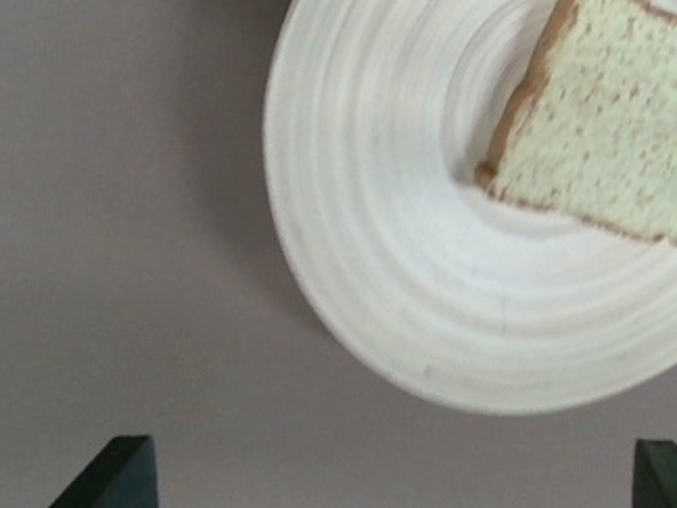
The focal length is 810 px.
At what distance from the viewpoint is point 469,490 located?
505mm

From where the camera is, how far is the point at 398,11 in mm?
342

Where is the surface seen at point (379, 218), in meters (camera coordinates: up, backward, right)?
(0.017, -0.383, 0.020)

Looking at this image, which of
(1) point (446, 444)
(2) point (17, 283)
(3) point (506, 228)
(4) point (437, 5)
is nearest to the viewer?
(4) point (437, 5)

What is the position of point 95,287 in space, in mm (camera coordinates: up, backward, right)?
(-14, -394, -111)

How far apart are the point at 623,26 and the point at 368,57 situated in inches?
4.79

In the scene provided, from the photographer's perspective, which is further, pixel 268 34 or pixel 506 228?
pixel 506 228

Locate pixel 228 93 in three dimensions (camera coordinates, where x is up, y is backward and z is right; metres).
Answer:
(0.073, -0.367, -0.048)

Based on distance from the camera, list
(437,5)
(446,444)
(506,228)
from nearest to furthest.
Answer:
1. (437,5)
2. (506,228)
3. (446,444)

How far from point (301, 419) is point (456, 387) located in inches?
3.48

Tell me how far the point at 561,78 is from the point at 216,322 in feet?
0.677

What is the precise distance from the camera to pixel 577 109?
374 millimetres

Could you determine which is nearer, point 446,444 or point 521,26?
point 521,26

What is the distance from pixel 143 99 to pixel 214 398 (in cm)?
16.1

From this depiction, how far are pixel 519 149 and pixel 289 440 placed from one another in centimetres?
20.4

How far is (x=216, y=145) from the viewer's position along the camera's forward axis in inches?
14.84

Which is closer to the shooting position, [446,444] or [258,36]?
[258,36]

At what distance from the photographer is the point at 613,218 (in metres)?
0.403

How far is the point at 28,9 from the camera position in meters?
0.333

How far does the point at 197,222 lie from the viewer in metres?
0.392

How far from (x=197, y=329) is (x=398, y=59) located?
166 mm

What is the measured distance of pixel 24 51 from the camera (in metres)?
0.340

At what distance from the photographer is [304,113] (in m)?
0.342
